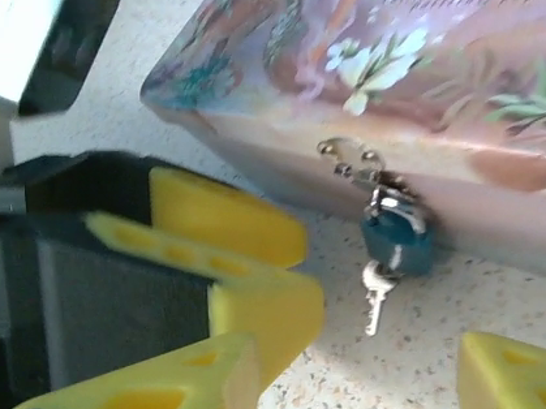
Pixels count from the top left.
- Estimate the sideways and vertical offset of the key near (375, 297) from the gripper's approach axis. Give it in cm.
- right by 0.9 centimeters, down by 6.5 centimeters
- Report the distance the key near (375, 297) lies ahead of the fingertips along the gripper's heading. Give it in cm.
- around 9.3 centimeters
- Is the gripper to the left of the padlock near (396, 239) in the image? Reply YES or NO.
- YES
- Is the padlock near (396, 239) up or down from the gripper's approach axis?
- down
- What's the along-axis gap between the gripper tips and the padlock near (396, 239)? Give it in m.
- around 0.068 meters
